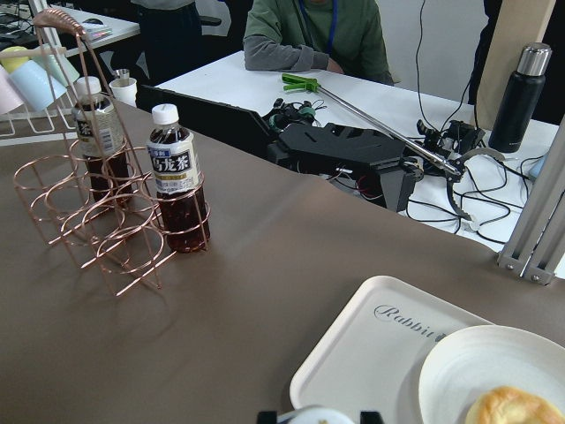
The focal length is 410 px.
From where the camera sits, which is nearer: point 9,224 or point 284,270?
point 284,270

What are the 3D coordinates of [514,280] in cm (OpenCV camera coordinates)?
(31.2, 9.4, 55.1)

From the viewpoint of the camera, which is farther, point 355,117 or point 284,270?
point 355,117

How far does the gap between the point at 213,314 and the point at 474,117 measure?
0.83m

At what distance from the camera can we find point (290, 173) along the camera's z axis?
0.77m

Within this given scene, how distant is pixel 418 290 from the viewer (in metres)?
0.53

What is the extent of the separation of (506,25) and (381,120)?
1.181ft

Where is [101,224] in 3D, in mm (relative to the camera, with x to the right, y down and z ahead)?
(-299, 23, 673)

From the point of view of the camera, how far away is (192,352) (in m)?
0.48

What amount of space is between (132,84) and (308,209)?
0.75 m

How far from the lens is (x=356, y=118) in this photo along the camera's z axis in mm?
1141

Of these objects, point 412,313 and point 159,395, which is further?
point 412,313

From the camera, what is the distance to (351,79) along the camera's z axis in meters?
1.37

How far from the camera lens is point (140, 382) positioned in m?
0.46

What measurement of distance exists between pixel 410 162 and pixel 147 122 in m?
0.60

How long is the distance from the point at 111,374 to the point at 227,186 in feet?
1.22

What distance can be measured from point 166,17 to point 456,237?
1781 mm

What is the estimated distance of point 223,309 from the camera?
0.53 m

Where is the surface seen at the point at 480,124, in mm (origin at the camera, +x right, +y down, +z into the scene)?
(522, -227, 1080)

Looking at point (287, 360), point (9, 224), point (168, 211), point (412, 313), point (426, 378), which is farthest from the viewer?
point (9, 224)

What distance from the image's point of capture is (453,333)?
0.46m

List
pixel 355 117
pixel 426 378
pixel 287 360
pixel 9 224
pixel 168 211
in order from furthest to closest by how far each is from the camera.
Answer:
pixel 355 117 > pixel 9 224 > pixel 168 211 > pixel 287 360 > pixel 426 378

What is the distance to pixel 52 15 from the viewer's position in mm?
436
